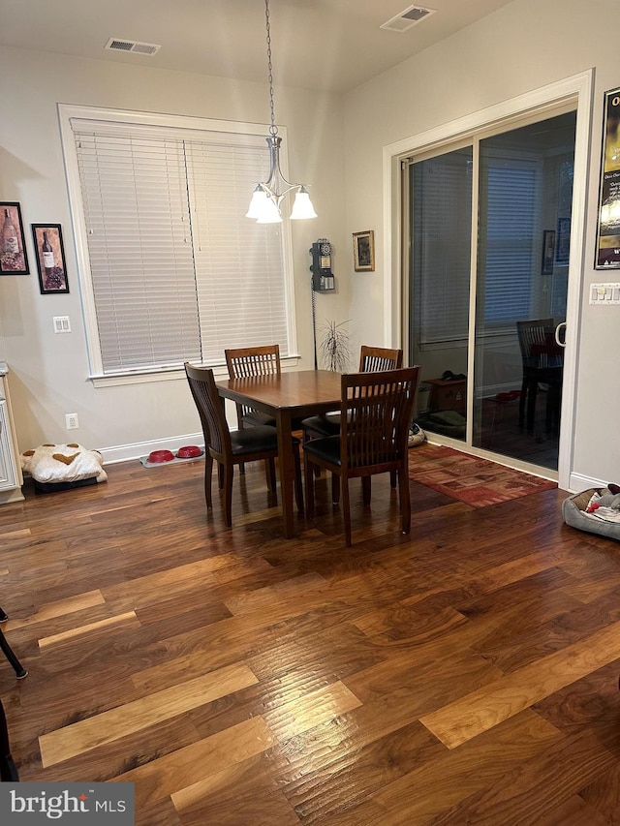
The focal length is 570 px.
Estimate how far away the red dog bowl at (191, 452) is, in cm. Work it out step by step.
Edges: (176, 454), (203, 452)
True size ≈ 22.8 cm
Size in pixels = √((203 − 176)² + (454 − 452)²) = 27 px
Depth = focal length × true size / size in pixels = 570 × 22.8 / 27 = 481.3 cm
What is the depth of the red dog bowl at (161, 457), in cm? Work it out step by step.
Edges: (147, 459), (174, 456)
True size ≈ 22.9 cm
Size in pixels = √((174 − 147)² + (459 − 456)²) = 27 px
Depth = focal length × true size / size in pixels = 570 × 22.9 / 27 = 483.4 cm
